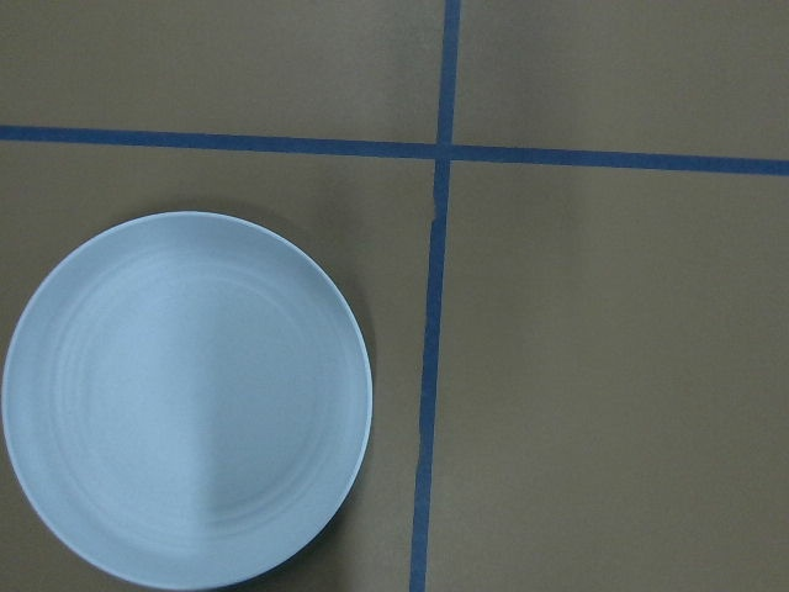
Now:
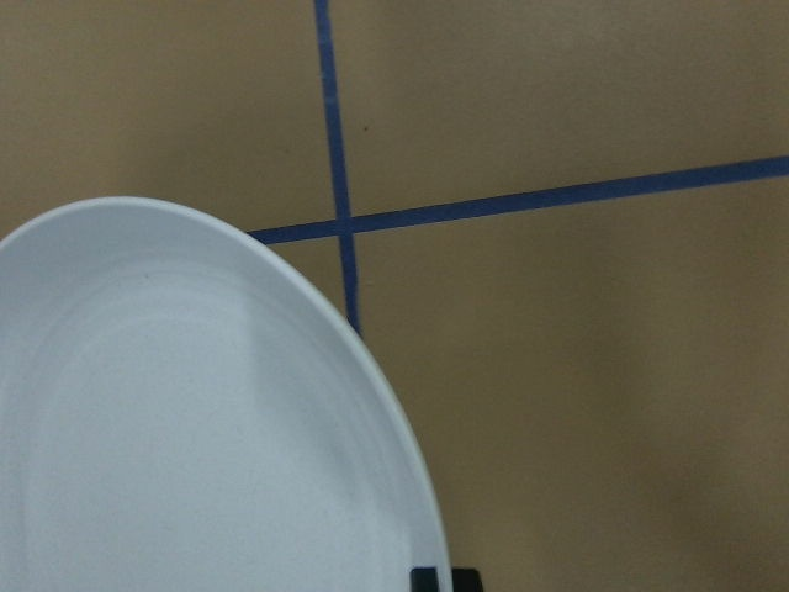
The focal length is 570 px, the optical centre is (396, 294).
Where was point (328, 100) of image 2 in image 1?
out of view
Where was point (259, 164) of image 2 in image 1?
out of view
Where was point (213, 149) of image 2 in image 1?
out of view
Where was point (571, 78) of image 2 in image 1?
[26, 42]
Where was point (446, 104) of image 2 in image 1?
out of view
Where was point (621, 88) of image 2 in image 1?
[60, 58]
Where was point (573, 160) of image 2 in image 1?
[15, 107]
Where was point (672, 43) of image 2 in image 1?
[101, 33]
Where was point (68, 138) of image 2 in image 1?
out of view
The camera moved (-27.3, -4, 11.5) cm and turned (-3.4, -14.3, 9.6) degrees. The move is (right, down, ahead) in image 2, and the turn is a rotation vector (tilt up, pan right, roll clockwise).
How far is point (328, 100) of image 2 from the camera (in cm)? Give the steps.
Match in image 1: out of view, so can't triangulate
Depth by eye ≈ 35.0 cm
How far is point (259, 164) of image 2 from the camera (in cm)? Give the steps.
Match in image 1: out of view, so can't triangulate
Depth by eye ≈ 36.4 cm
